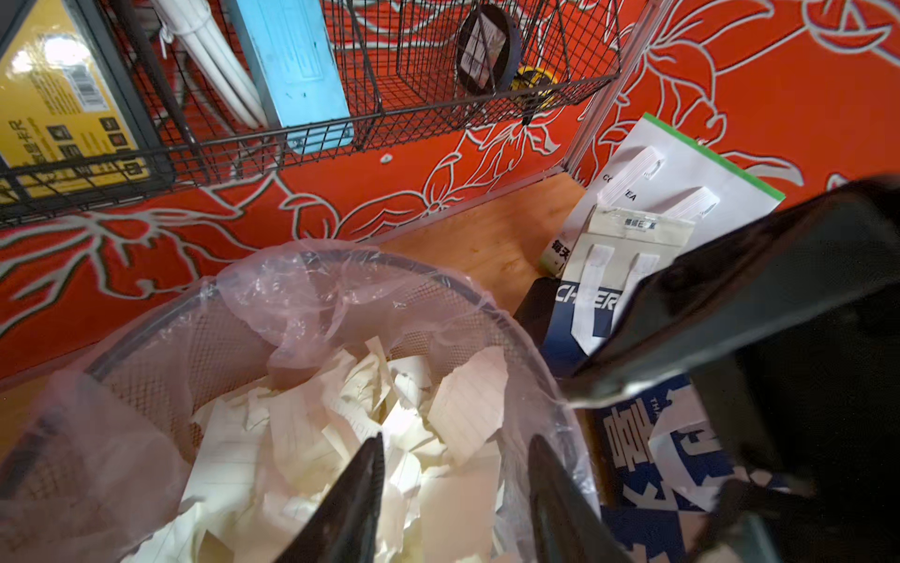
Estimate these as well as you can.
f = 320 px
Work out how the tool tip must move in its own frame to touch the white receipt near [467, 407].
8 millimeters right, 77 millimeters down, 83 millimeters forward
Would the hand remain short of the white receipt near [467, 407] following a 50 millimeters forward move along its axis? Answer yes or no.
Yes
